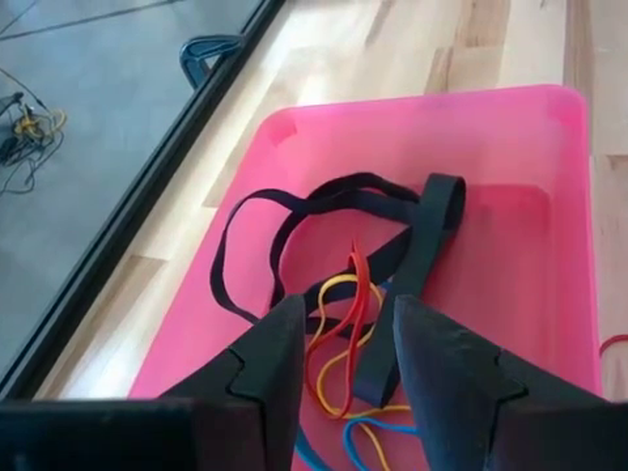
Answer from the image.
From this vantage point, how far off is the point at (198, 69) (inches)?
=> 19.1in
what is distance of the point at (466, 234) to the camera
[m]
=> 0.260m
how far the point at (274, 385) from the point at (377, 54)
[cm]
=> 40.1cm
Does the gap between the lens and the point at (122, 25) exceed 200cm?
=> yes
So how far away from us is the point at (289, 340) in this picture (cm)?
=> 7.8cm
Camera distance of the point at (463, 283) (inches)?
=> 9.5in
